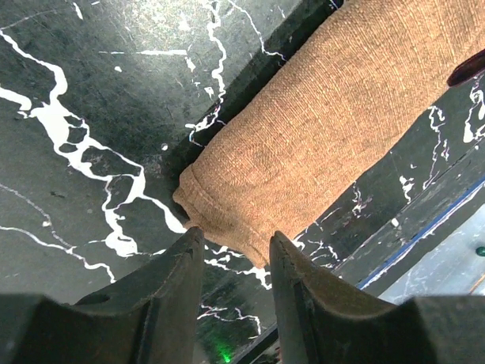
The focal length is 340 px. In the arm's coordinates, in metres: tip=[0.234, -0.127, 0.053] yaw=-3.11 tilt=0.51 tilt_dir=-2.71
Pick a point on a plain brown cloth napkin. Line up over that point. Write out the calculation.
Plain brown cloth napkin: at (324, 120)
Going straight down, the gripper lands at: (221, 214)
Error right in the image ≈ 0.047 m
Error up in the image ≈ 0.040 m
Image right, in the arm's axes = (cos(yaw), sin(yaw)) = (cos(-3.11), sin(-3.11)) = (-1.000, -0.032)
Image up, in the arm's axes = (-sin(yaw), cos(yaw)) = (0.032, -1.000)
Move = error right × image right + error up × image up = 0.047 × (-1.000, -0.032) + 0.040 × (0.032, -1.000) = (-0.046, -0.042) m
Target = tip + move = (0.234, -0.127) + (-0.046, -0.042) = (0.188, -0.169) m
Length of the move = √((-0.046)² + (-0.042)²) = 0.062 m
Lined up to begin with (within 0.02 m)? 0.062 ≥ 0.02, so no
